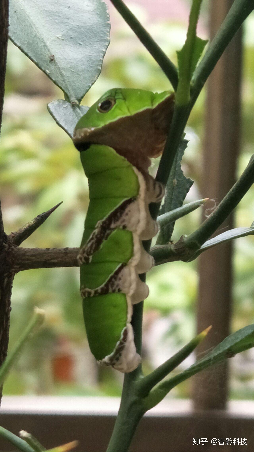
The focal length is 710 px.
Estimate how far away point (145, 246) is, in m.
0.115
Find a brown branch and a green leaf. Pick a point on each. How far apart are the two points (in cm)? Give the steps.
Brown branch: pixel (44, 258), depth ≈ 10.3 cm
Green leaf: pixel (174, 193), depth ≈ 11.8 cm
Offset across the image ≈ 2.2 cm
Depth offset = 11.8 - 10.3 = 1.5 cm
Distance = sqrt(offset across the image^2 + depth offset^2) = sqrt(2.2^2 + 1.5^2) = 2.7 cm
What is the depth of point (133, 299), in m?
0.112
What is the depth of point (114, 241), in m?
0.116
